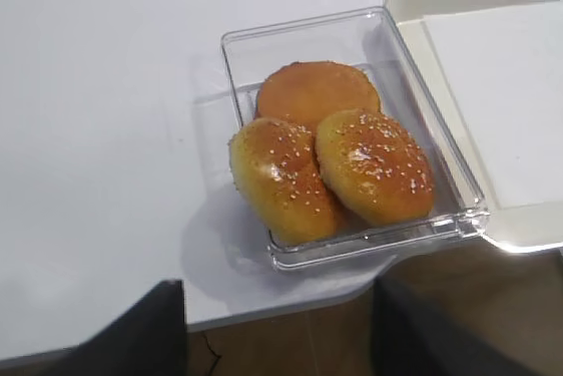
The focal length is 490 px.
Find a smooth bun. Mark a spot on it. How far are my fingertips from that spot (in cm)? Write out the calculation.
Where the fingertips would meet: pixel (276, 331), depth ≈ 12.1 cm
Smooth bun: pixel (317, 90), depth ≈ 36.6 cm
Ahead = object depth − fingertip depth = 36.6 − 12.1 = 24.5 cm
Right of the fingertips ≈ 3.2 cm
Down from the fingertips ≈ -12.3 cm
Distance = √(ahead² + right² + down²) = √(24.5² + 3.2² + (-12.3)²) = 27.6 cm
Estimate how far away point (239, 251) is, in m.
0.34
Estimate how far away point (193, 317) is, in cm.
32.3
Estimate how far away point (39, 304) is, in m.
0.33
